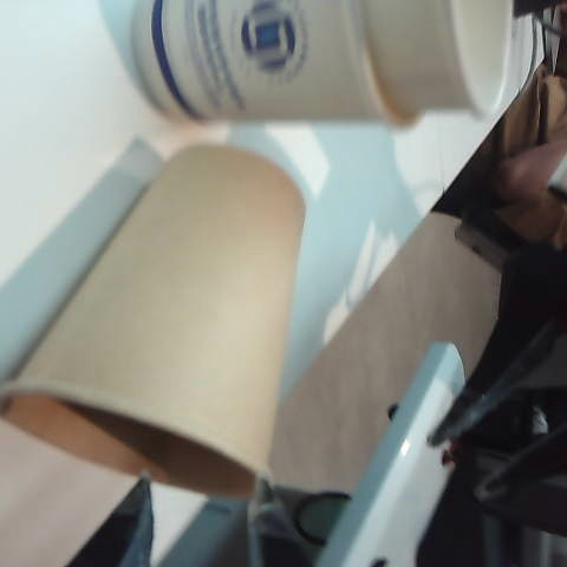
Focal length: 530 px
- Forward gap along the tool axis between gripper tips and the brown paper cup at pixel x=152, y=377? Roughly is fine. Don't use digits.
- three centimetres
